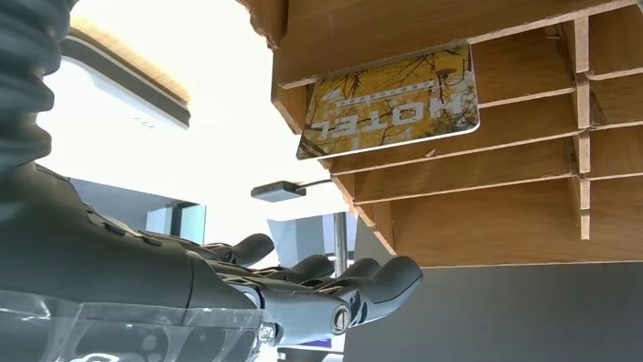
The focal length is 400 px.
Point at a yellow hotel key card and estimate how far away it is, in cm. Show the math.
Position in the image: (391, 104)
Endpoints: (306, 116), (475, 86)
Span in pixels = √((475 - 306)² + (116 - 86)²) = 172 px
Physical span ≈ 5.6 cm
Depth = focal length × physical span / span in pixels = 400 × 5.6 / 172 = 13.0 cm
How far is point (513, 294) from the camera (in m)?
0.31
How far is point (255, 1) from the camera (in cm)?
15.9
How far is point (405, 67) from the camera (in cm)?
13.4
